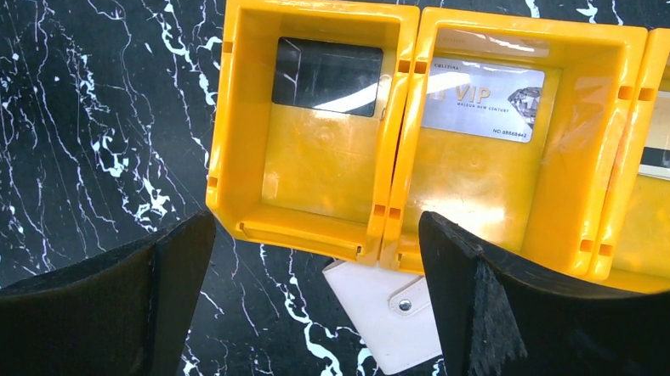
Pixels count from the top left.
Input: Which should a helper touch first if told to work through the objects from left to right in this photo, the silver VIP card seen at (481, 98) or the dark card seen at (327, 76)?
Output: The dark card.
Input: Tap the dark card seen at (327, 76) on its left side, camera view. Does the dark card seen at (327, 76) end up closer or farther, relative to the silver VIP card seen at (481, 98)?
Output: Closer.
